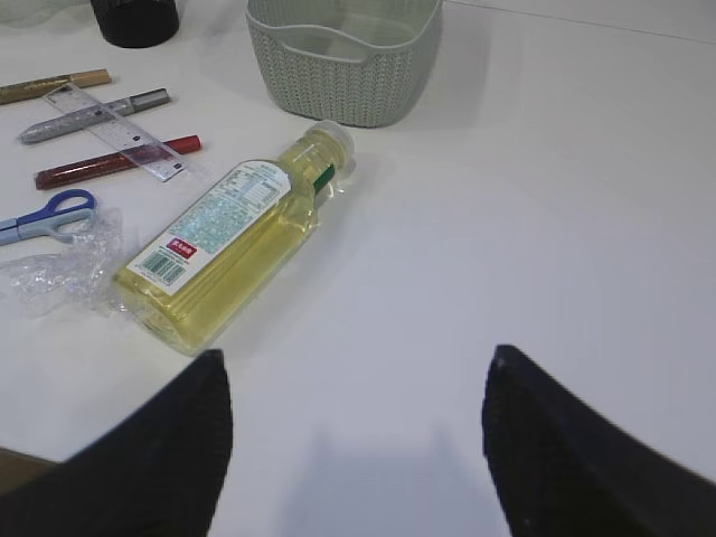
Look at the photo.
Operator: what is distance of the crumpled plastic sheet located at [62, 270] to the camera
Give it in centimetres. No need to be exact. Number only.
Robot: 37
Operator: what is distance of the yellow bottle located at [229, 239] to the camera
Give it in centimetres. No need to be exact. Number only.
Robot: 35
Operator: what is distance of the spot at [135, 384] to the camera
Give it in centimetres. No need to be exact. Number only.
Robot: 35
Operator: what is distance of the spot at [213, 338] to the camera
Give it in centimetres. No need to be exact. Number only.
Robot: 37
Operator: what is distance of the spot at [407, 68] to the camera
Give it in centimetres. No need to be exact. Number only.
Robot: 45
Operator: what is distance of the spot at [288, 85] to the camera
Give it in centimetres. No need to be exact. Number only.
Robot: 49
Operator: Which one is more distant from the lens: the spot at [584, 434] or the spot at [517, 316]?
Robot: spot at [517, 316]
